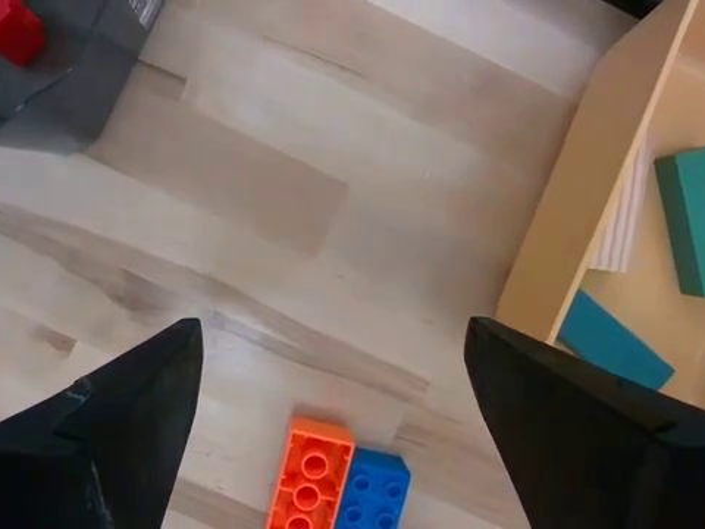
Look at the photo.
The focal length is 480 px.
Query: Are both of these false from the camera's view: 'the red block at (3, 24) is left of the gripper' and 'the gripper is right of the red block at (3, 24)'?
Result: no
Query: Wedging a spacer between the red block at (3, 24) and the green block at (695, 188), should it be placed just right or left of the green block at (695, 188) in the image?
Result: left
